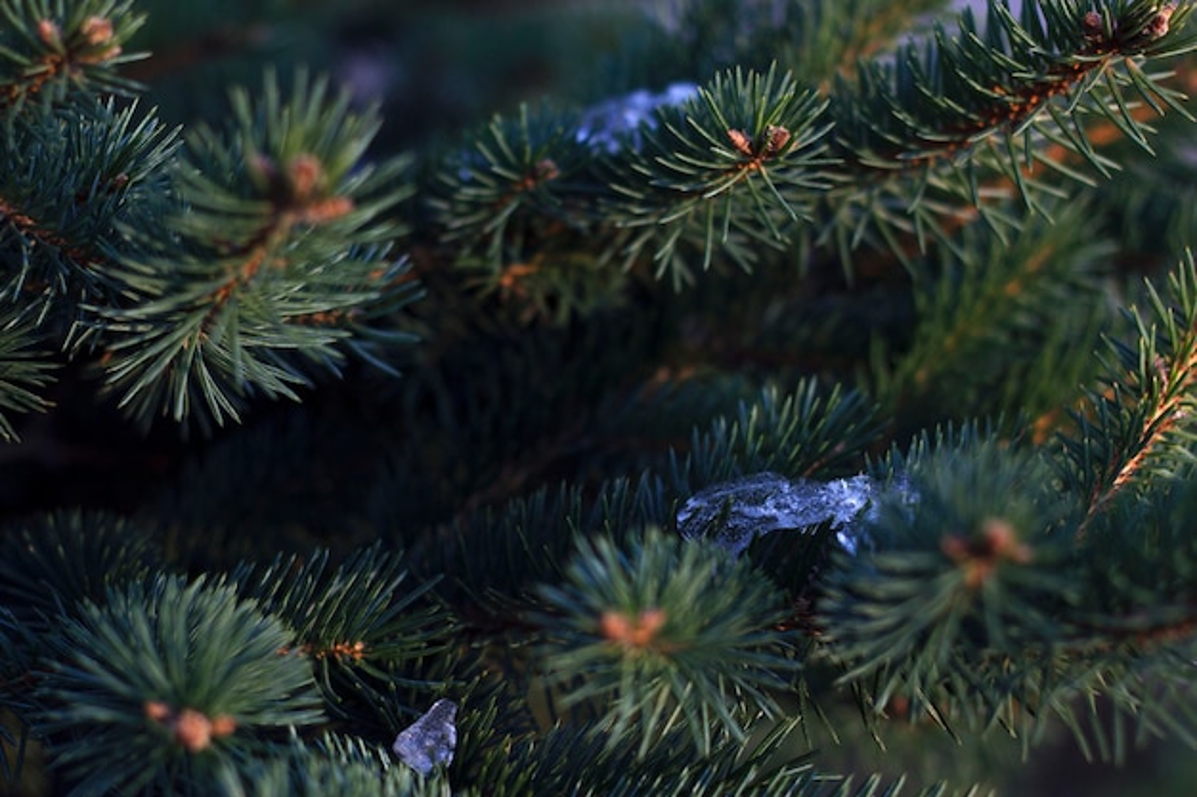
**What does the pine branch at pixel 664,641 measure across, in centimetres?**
4.2cm

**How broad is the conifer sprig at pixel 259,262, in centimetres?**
4.2cm

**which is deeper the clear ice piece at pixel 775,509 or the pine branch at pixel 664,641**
the clear ice piece

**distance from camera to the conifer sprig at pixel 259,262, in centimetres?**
28.9cm

